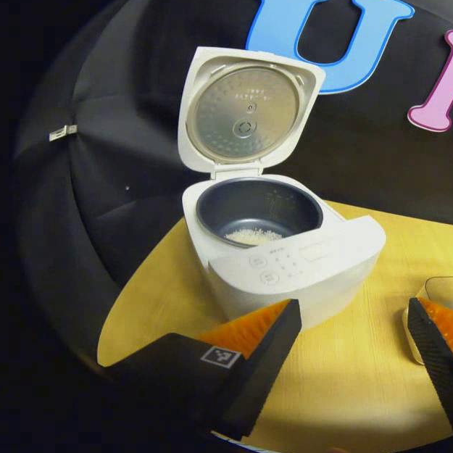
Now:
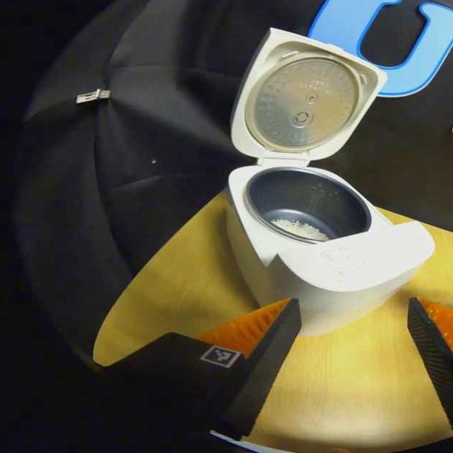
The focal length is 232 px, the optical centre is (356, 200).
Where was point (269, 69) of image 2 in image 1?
[202, 87]
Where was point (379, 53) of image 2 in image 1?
[317, 51]
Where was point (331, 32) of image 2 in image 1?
[267, 38]
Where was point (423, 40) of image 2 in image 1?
[360, 31]
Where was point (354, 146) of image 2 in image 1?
[307, 147]
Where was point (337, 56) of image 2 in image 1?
[267, 62]
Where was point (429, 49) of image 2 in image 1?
[368, 39]
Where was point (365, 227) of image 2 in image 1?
[315, 227]
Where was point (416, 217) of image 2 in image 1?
[386, 209]
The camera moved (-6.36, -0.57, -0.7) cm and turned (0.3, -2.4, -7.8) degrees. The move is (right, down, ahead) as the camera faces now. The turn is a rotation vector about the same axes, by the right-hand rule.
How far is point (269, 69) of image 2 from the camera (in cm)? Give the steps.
In image 1: (202, 87)
Lens distortion: too large to triangulate
Depth ≈ 26.0 cm
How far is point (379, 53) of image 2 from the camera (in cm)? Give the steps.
In image 1: (317, 51)
Lens distortion: too large to triangulate
Depth ≈ 38.2 cm
